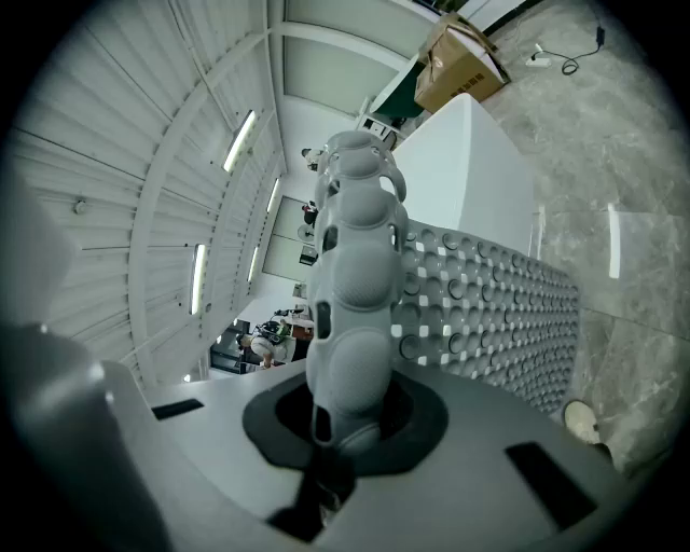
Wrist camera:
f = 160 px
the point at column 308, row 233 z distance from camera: 5.99 m
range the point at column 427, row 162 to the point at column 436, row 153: 0.06 m
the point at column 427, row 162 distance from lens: 0.61 m
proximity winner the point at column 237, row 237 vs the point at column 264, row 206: the point at column 237, row 237
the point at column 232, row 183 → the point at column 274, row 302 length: 4.91 m
